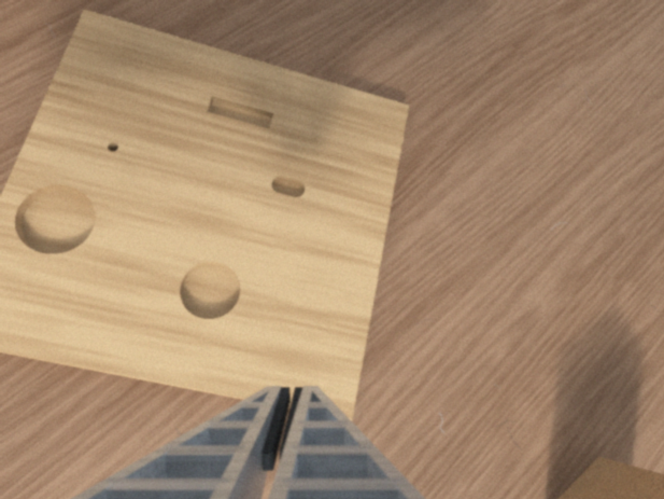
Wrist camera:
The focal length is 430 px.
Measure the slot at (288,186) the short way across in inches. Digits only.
0.3
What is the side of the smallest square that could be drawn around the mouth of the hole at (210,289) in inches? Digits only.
0.9
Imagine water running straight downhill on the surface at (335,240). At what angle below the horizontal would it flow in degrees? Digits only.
0
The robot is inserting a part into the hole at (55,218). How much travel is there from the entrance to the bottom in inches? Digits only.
0.2
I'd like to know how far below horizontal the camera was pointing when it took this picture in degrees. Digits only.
73
